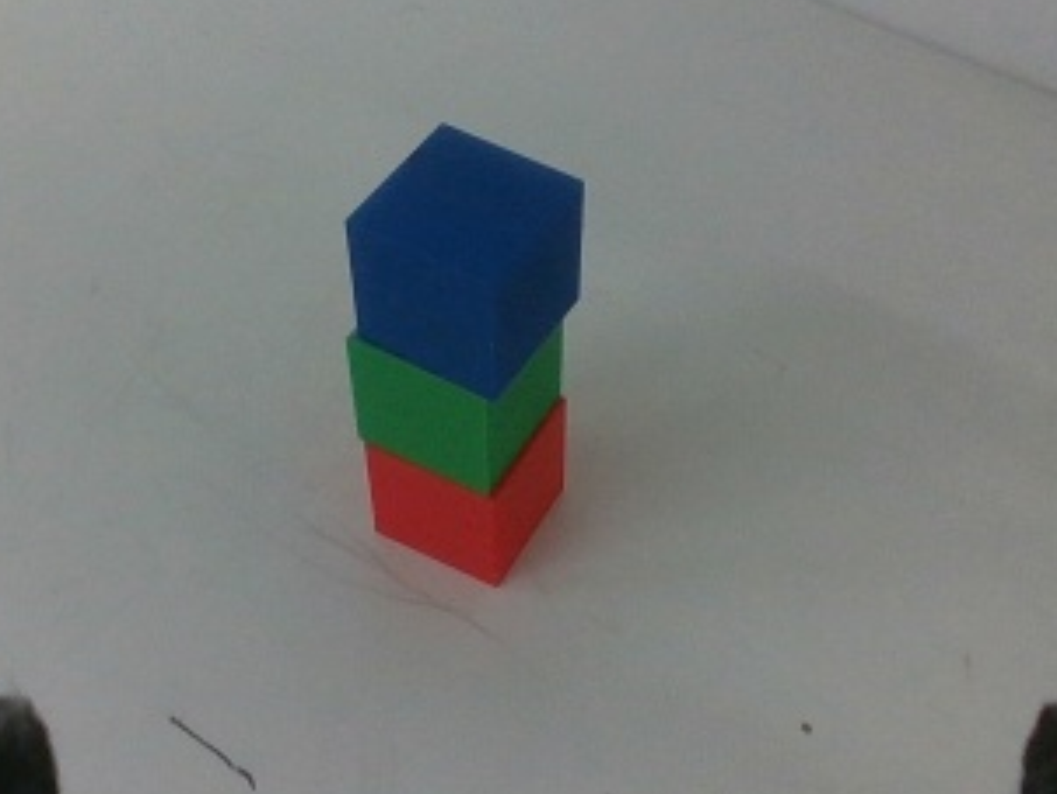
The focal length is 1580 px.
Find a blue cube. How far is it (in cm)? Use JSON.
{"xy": [467, 225], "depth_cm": 45.1}
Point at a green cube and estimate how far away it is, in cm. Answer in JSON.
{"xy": [449, 431], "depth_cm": 49.0}
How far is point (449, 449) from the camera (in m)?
0.497
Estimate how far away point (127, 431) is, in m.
0.595
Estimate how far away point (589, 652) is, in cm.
52.9
